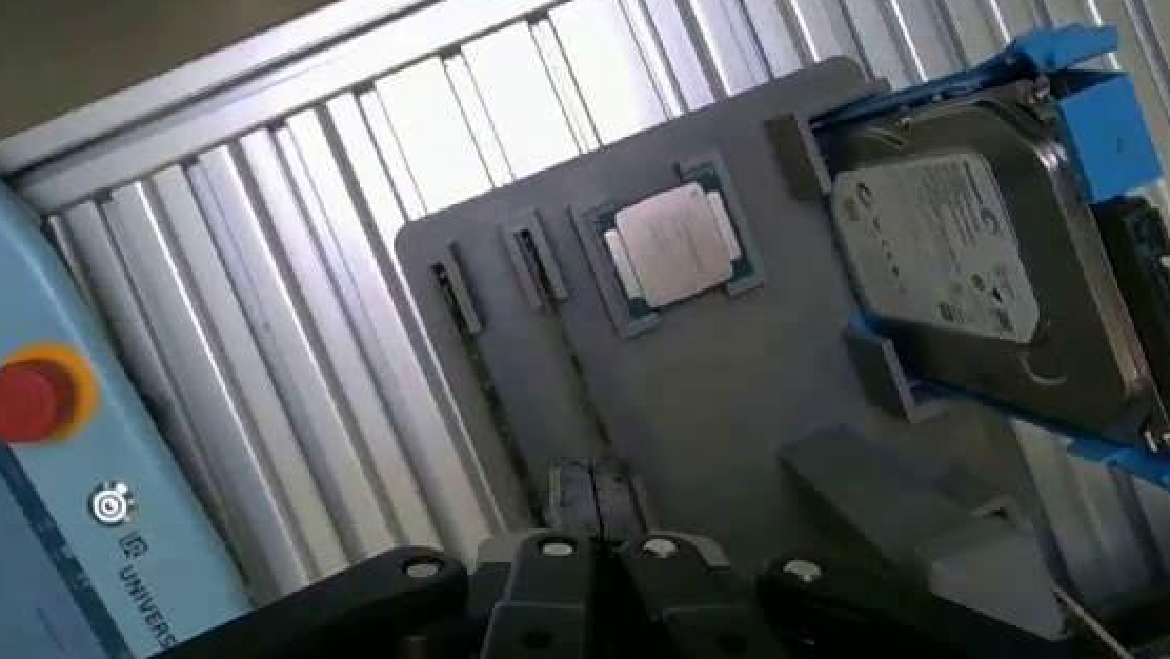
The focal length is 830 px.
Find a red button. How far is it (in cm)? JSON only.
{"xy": [26, 401], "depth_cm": 29.0}
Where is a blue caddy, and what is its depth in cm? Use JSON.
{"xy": [1112, 137], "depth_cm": 19.0}
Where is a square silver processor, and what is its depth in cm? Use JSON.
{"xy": [676, 245], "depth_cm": 33.0}
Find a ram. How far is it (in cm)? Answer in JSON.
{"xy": [491, 392], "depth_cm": 34.5}
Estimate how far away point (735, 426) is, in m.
0.34
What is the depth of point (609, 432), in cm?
34.3
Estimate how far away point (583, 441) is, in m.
0.34
